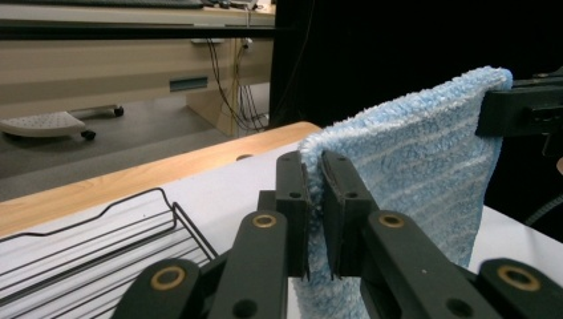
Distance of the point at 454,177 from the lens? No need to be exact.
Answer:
15cm
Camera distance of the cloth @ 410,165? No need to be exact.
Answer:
13cm
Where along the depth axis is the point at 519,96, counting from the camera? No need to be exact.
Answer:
14cm
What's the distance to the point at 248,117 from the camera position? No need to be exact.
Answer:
196cm
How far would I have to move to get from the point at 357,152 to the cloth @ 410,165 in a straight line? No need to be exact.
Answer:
3cm
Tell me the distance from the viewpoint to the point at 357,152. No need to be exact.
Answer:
11cm
